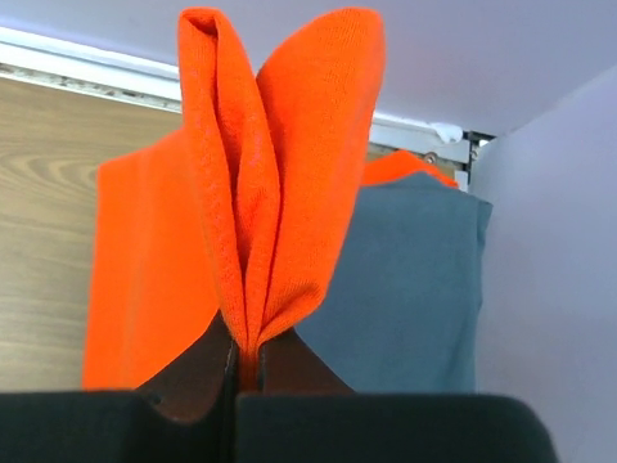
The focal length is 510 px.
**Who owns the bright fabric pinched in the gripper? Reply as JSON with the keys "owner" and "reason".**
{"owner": null, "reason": "The photo can't show who owns the fabric."}

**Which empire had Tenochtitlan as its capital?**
The Aztec Empire

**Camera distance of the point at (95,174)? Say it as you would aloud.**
Thirty-five centimetres.

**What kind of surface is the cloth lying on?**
The cloth is lying on a brown wood-grain surface.

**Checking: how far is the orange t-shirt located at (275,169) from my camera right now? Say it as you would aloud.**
Eleven centimetres.

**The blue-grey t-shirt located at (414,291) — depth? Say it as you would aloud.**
Thirty-five centimetres.

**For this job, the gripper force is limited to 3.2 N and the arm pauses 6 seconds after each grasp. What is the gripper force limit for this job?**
The gripper force limit is 3.2 N.

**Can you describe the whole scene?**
A dark gripper is pinching a piece of bright orange fabric so that it bunches up into folds. More orange cloth and a blue-grey cloth lie behind it on a wood-grain surface. Pale panels stand at the back and on the right, with a light-coloured rail along the bottom of the back one.

